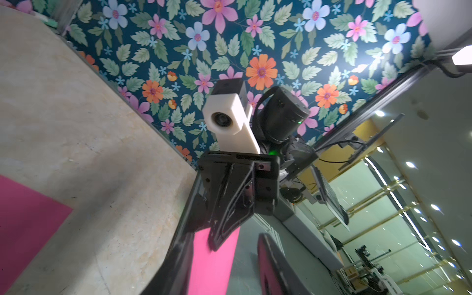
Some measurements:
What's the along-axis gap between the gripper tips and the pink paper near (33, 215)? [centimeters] 11.4 centimetres.
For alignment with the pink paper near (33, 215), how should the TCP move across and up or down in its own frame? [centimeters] Left by 29.0 centimetres and down by 10.6 centimetres.
